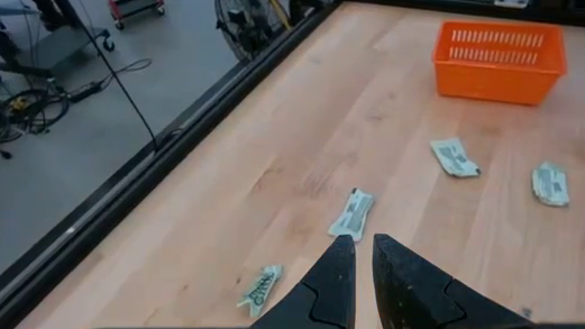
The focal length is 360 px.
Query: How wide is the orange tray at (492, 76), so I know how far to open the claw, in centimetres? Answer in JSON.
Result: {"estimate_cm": 14.9}
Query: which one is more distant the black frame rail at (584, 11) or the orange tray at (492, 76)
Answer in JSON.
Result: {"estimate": "black frame rail"}
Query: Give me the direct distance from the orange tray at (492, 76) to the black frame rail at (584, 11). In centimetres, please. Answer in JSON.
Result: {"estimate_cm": 26.5}
